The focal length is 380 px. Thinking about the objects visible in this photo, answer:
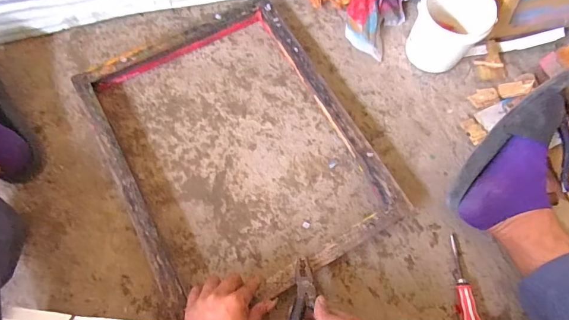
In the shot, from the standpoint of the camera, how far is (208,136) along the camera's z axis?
670mm

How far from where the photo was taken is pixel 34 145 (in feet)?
2.086

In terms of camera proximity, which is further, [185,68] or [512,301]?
[185,68]

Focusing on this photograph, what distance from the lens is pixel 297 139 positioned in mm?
680

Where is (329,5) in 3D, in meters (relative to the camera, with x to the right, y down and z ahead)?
(0.090, -0.310, 0.750)

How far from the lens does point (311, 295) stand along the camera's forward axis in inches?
21.05

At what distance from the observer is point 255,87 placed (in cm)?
70.4

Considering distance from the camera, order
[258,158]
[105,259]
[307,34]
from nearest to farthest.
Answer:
[105,259], [258,158], [307,34]

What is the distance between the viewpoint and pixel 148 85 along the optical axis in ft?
2.278

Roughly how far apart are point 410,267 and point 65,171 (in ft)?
1.944

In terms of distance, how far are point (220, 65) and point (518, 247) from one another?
57.9 centimetres

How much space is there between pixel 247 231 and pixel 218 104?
9.31 inches

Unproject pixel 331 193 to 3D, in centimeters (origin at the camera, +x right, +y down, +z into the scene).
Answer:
(7.9, 5.7, 64.9)

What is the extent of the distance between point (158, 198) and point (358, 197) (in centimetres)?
33.7

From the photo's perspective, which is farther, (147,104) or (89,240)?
(147,104)

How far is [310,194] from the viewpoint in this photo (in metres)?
0.647

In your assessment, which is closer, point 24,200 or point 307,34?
point 24,200

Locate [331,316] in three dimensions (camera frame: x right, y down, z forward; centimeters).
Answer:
(5.9, 19.9, 48.9)

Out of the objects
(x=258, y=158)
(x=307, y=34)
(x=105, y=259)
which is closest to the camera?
(x=105, y=259)

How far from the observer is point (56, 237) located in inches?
23.27

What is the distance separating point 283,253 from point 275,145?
18.7 centimetres

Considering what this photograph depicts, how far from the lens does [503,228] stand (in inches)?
23.06

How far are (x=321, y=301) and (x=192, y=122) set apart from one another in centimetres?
37.4
